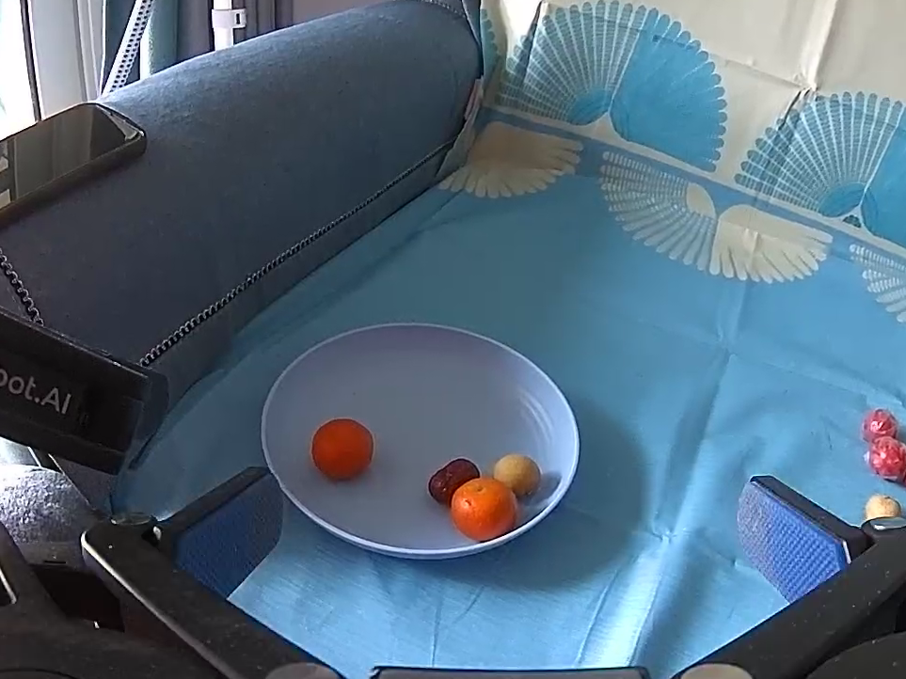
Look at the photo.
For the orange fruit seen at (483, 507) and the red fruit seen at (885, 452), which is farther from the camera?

the red fruit

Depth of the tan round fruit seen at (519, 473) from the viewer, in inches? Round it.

approximately 17 in

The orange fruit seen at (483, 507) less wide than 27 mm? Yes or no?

no

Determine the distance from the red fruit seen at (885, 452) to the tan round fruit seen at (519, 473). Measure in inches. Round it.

approximately 11 in

